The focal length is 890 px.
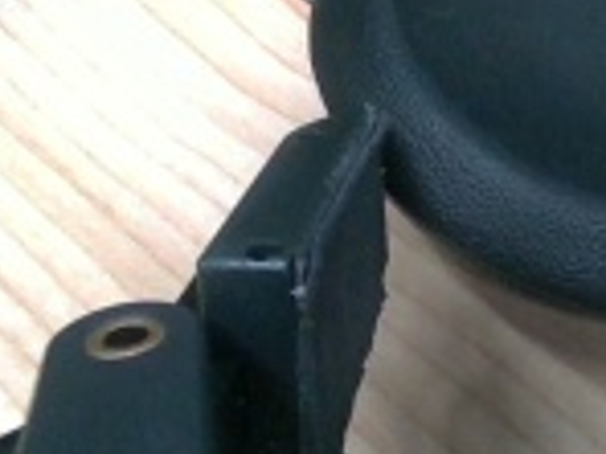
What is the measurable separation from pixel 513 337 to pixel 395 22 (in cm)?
5.1

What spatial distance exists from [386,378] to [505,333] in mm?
19

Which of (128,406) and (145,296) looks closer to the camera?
(128,406)

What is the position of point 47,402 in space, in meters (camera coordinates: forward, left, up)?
(0.066, 0.016, -0.012)

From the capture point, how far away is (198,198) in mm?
142

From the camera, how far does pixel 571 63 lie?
0.113 m

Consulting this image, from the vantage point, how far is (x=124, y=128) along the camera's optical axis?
14.8 centimetres

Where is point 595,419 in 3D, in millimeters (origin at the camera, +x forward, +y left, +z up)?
(124, -42, -28)

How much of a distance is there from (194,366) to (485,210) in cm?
4.1

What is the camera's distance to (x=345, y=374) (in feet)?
0.275

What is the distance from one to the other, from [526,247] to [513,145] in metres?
0.012

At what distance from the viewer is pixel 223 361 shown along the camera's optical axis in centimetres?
7.5

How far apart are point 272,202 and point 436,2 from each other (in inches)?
1.85

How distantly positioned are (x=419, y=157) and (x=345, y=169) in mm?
16

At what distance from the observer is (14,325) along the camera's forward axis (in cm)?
13.2

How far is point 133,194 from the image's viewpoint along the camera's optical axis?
14.2 centimetres

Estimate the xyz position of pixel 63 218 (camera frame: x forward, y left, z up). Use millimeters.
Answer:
(140, 34, 2)

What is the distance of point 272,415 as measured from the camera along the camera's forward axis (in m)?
0.076

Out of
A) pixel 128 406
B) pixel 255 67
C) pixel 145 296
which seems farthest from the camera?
pixel 255 67

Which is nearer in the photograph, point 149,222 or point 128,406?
point 128,406

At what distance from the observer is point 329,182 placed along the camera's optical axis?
0.084 meters

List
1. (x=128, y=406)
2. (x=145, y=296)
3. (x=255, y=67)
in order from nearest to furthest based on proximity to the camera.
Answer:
(x=128, y=406) < (x=145, y=296) < (x=255, y=67)
